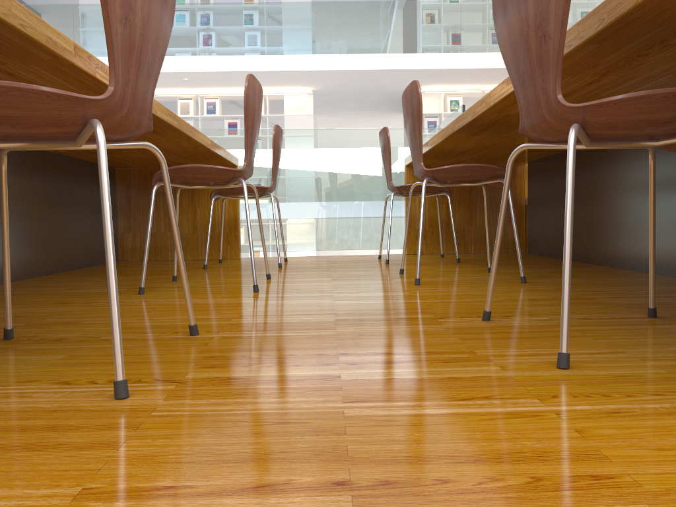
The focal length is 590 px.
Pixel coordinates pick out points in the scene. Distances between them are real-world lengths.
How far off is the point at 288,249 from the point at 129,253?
0.96 m

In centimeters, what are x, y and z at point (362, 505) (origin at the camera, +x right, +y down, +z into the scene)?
(2, 19, 45)

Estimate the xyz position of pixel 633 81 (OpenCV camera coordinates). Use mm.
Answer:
(743, -432, 1472)

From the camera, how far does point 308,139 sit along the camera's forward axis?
12.0 ft

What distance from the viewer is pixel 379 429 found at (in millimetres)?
614

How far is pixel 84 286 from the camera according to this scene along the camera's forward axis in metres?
2.12

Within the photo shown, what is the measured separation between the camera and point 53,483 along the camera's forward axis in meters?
0.50

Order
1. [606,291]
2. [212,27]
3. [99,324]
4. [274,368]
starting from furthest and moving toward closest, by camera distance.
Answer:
[212,27] → [606,291] → [99,324] → [274,368]

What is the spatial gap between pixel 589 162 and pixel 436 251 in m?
1.20

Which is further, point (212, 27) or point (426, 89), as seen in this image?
point (426, 89)

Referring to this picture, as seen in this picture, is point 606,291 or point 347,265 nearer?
point 606,291

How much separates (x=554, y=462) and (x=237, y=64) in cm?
831

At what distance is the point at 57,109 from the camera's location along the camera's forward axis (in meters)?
0.78

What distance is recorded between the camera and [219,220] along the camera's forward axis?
352 cm

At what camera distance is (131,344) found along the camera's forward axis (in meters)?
1.07

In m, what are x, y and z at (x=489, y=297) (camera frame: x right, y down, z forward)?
(0.32, 0.09, 1.24)

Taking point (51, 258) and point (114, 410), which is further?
point (51, 258)

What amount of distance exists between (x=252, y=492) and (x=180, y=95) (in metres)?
9.51

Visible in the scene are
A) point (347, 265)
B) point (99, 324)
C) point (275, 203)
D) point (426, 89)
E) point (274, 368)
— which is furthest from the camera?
point (426, 89)

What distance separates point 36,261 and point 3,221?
159 cm

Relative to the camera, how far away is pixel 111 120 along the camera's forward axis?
0.87m

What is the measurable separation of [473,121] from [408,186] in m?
0.93

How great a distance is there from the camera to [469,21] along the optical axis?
27.3 ft
